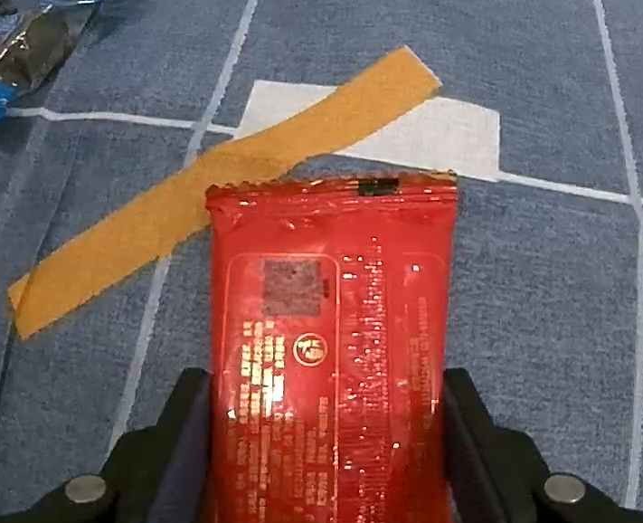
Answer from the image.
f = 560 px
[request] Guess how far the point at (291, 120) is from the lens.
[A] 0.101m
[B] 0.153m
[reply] B
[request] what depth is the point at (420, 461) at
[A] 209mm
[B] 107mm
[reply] B
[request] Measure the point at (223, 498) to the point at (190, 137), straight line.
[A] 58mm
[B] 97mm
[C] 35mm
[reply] B
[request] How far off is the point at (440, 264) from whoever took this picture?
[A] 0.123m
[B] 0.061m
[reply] A
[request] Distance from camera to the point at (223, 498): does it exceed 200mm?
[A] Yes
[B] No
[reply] B
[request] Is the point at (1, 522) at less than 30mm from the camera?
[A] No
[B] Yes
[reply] A
